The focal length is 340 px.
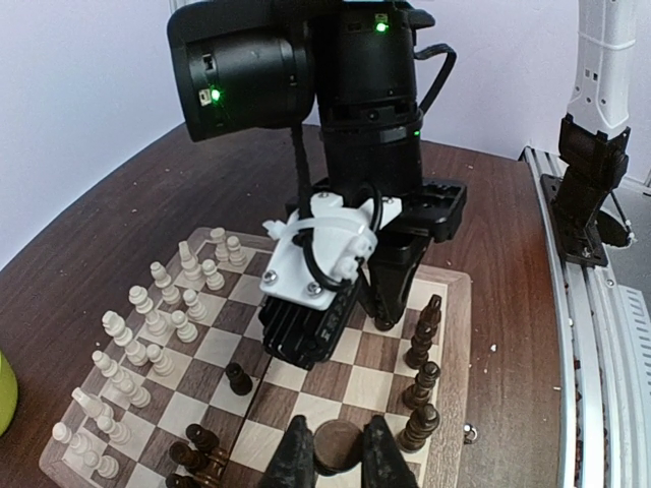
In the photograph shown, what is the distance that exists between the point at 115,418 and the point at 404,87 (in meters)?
0.288

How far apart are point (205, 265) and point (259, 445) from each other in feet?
0.501

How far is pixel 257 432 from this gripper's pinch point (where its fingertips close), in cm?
13.3

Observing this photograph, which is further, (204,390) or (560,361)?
(560,361)

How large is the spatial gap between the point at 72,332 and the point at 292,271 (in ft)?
0.957

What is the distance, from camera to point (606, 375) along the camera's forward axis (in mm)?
232

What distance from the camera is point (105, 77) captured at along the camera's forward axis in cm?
47.8

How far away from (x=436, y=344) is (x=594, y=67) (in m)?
0.311

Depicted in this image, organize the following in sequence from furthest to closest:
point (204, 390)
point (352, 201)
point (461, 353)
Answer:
point (461, 353)
point (204, 390)
point (352, 201)

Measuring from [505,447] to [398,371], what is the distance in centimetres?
10.3

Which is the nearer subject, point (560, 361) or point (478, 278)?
point (560, 361)

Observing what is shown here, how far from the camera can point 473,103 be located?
1.785ft

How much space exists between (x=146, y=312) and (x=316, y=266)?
17.2 centimetres

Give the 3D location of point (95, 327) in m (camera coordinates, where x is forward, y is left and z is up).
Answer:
(0.284, 0.243, -0.075)

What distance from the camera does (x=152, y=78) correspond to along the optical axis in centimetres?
58.7

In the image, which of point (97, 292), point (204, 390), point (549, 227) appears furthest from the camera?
point (549, 227)

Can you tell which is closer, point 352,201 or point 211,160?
point 352,201

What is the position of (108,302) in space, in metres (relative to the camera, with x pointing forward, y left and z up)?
(0.309, 0.242, -0.052)

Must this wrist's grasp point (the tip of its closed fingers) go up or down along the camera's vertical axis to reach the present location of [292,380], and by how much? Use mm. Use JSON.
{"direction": "down", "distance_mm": 36}

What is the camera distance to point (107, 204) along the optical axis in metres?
0.448

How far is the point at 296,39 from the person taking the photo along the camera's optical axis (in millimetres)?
133

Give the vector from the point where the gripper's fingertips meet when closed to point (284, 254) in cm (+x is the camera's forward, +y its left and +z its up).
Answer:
(6.7, 2.5, 5.2)

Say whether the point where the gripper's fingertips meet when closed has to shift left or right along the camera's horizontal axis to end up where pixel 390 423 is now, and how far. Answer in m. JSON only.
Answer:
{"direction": "right", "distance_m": 0.035}

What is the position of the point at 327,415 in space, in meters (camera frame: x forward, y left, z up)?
(0.209, 0.005, -0.106)

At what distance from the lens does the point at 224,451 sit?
0.181 m

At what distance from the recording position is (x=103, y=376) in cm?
22.2

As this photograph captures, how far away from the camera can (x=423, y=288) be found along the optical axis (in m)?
0.288
